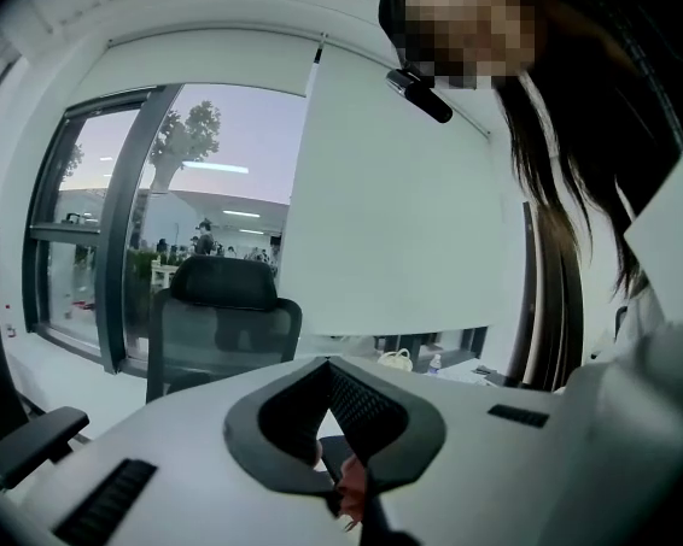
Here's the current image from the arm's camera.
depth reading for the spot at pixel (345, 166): 30.6 in
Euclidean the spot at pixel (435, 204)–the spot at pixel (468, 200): 15.5 in
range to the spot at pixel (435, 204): 38.6 in
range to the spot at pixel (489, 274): 48.1 in
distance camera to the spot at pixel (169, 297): 17.6 in
